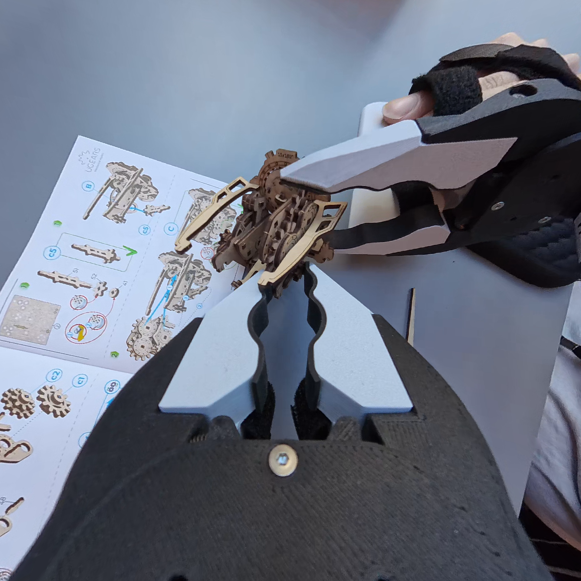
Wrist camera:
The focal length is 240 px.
The wooden model at <276, 229> sits 11.9 cm from the camera.
In the depth comparison of the thin stick at <410, 314> and the open instruction booklet at <78, 283>, the closer one is the open instruction booklet.
The direct distance between the grey worktop at <456, 330> and the thin stick at <410, 314> works out to 4.7 cm.
